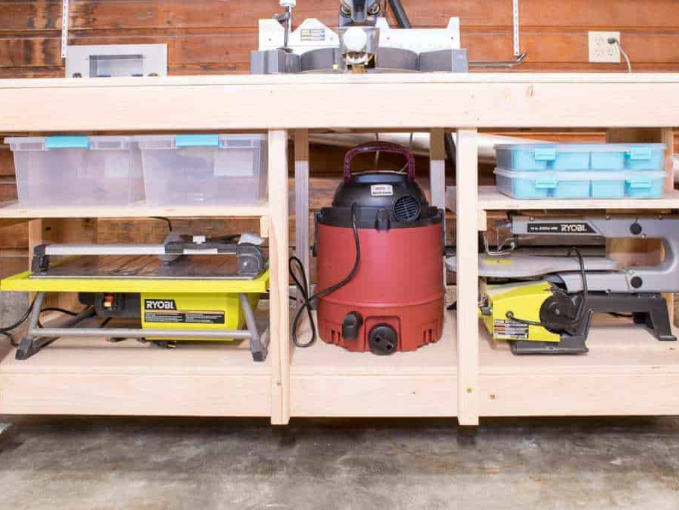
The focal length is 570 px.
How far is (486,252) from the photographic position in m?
1.33

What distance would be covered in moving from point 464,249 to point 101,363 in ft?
2.44

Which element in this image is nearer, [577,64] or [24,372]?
[24,372]

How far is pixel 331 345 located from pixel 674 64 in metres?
1.70

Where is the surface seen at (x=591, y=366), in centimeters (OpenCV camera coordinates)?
(48, 21, 109)

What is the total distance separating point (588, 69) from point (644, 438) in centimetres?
136

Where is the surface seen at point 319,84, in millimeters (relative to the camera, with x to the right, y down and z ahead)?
(-36, -306, 1036)

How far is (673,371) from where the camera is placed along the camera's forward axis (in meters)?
1.08

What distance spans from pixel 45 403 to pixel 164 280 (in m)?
0.33

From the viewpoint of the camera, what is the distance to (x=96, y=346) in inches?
49.5

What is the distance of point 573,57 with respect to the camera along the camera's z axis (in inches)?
80.1

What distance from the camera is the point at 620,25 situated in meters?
2.03

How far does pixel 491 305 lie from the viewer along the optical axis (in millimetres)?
1195

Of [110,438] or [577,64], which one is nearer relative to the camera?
[110,438]

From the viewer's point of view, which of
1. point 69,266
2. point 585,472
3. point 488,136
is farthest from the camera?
point 488,136

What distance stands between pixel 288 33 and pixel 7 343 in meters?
0.92

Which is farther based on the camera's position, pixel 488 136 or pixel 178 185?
pixel 488 136

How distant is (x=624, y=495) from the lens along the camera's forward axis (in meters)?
1.00

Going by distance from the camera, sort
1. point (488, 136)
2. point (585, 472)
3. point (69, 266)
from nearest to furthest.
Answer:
point (585, 472) < point (69, 266) < point (488, 136)

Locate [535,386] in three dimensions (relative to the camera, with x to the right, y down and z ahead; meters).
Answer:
(0.37, 0.25, 1.08)

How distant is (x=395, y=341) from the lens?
1165 millimetres

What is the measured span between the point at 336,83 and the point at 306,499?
739 mm

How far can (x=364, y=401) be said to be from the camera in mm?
1096
